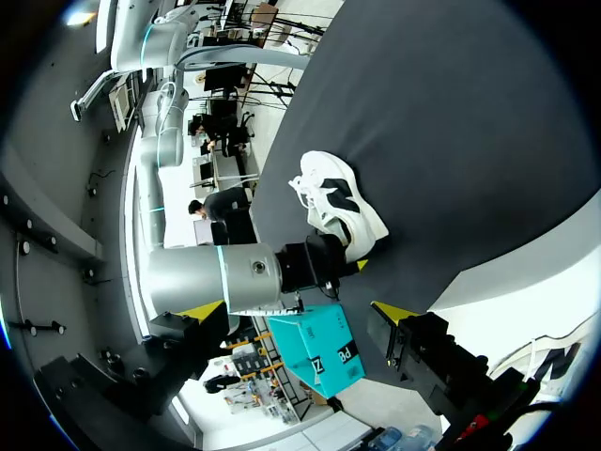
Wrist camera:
I'd like to know which is nearer the camera: the black table at (451, 123) or the white sneaker at (338, 199).
black table

Find the distance between the white sneaker at (338, 199) and the point at (212, 172). Answer in cm. Just the number.
354.6

Work out how far the point at (214, 185) is from the black table at (451, 123). Answer in cm. Just the number.
363.4

Quick one: depth of the point at (392, 209), in cm? Just the number.
36.4

What distance separates the point at (264, 397) from the camera, in cm? Just the number.
246.4

Camera-to-point at (212, 172) range, in cm? Just the number.
334.7

Estimate how far from the lens the point at (213, 151) is. Answer in cm. Just the number.
327.2

Depth reading at the point at (216, 327), in cm? Just the number.
8.4

